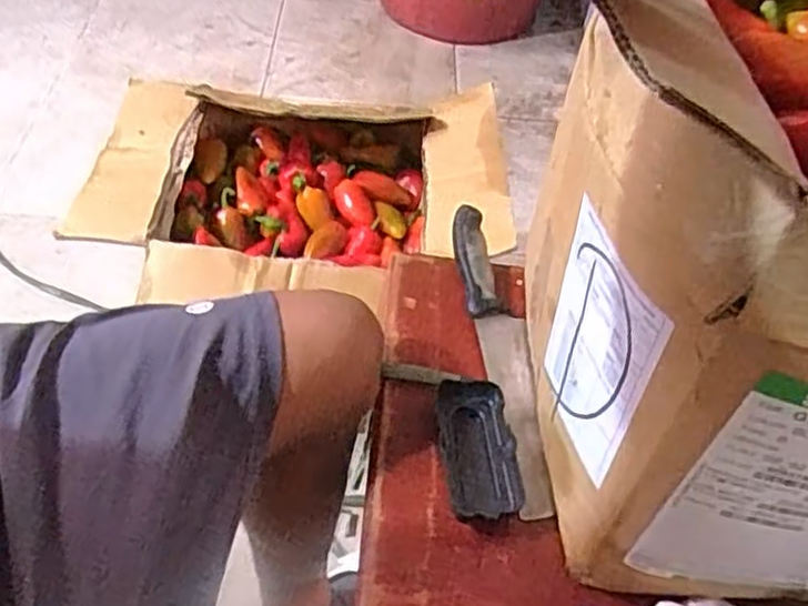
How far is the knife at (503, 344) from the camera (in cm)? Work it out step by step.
Edges: (467, 203), (546, 518)
True size across the line of sight ≈ 26.6 cm
Apparent size = √((546 − 467)² + (518 − 203)²) = 325 px
Focal length ≈ 790 px
Depth = focal length × true size / apparent size = 790 × 26.6 / 325 = 64.7 cm
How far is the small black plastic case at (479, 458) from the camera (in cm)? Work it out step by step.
Edges: (466, 380), (490, 520)
True size across the line of sight ≈ 10.5 cm
Apparent size = √((490 − 466)² + (520 − 380)²) = 142 px
Depth = focal length × true size / apparent size = 790 × 10.5 / 142 = 58.4 cm
